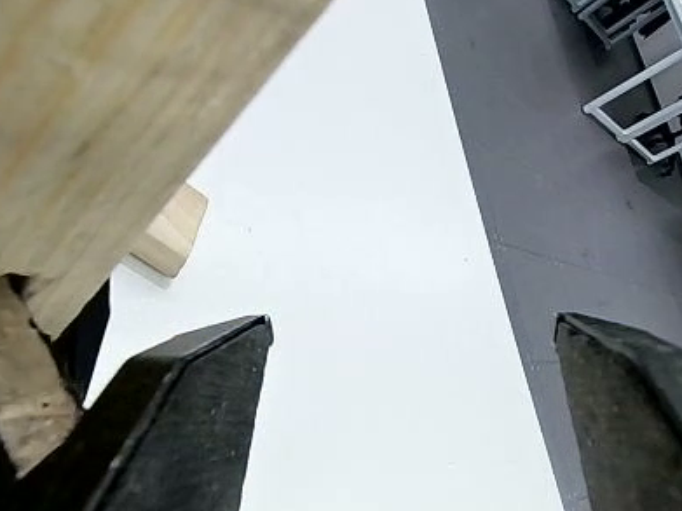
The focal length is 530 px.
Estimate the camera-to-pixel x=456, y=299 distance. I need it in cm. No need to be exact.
33 cm.
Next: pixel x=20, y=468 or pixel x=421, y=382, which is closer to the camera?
Pixel x=20, y=468.
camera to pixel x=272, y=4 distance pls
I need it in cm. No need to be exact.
7 cm.
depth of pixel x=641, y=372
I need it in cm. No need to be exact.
6 cm.
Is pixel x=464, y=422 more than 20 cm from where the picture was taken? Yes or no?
Yes.
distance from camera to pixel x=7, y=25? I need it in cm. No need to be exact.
5 cm.
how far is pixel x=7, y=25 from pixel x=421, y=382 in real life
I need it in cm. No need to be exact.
26 cm.
